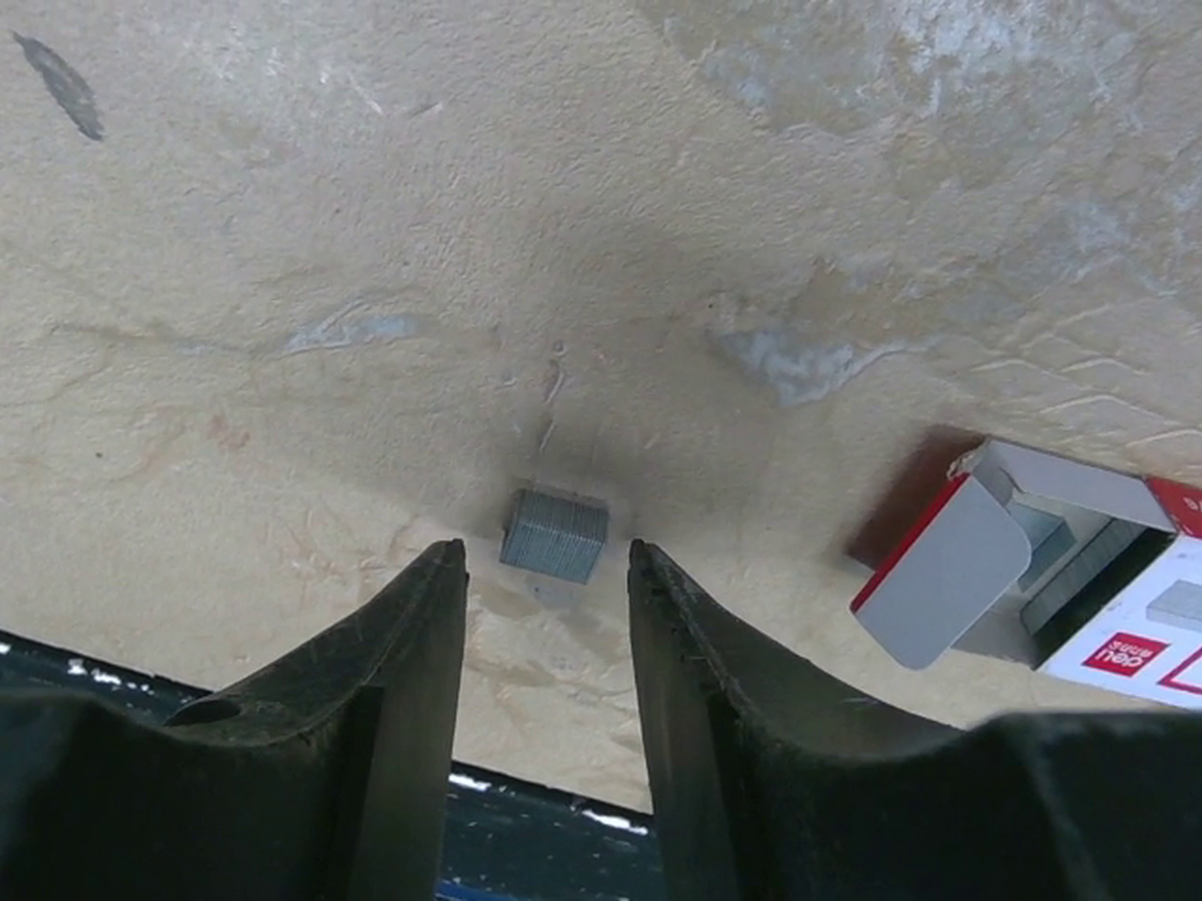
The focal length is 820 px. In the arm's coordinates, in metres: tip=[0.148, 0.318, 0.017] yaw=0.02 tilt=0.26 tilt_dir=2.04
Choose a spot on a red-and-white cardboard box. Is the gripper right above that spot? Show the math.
Red-and-white cardboard box: at (1137, 582)
Where the gripper would land: (545, 583)
Offset right in the picture ≈ 0.097 m
Offset up in the picture ≈ 0.016 m
Picture right, in the arm's axes = (cos(yaw), sin(yaw)) = (cos(0.02), sin(0.02)) = (1.000, 0.020)
Picture up, in the arm's axes = (-sin(yaw), cos(yaw)) = (-0.020, 1.000)
Move = offset right * picture right + offset up * picture up = 0.097 * (1.000, 0.020) + 0.016 * (-0.020, 1.000) = (0.097, 0.018) m
Goal = tip + move = (0.148, 0.318) + (0.097, 0.018) = (0.245, 0.336) m
Length of the move = sqrt(0.097^2 + 0.018^2) = 0.099 m
Lined up (within 0.02 m)? 0.099 >= 0.02, so no
